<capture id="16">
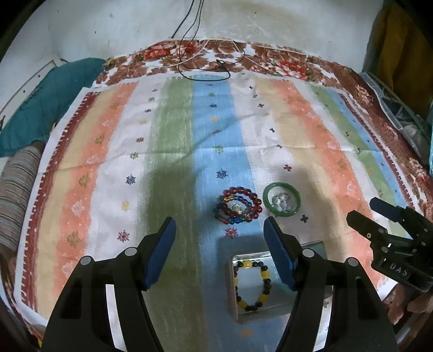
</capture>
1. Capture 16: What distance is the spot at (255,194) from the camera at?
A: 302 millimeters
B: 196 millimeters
A: 302 millimeters
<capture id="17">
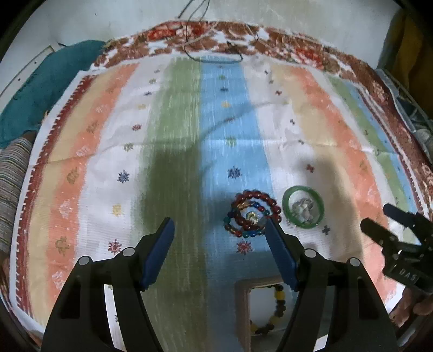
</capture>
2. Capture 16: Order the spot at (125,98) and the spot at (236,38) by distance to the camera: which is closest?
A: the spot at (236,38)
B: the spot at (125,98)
B: the spot at (125,98)
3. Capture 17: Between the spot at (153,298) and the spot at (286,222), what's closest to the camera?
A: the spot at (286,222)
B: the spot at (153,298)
B: the spot at (153,298)
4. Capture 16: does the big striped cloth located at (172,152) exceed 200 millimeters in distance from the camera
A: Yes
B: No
A: Yes
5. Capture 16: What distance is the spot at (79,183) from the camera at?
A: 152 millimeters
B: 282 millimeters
B: 282 millimeters
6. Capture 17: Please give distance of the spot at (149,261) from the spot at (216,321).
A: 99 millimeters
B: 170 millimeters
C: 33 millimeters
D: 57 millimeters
B: 170 millimeters
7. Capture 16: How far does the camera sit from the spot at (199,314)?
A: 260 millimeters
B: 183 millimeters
B: 183 millimeters
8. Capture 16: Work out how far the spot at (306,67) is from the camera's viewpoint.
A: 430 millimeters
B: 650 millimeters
B: 650 millimeters
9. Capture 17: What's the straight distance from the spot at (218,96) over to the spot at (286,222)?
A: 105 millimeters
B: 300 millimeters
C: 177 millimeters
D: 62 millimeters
B: 300 millimeters
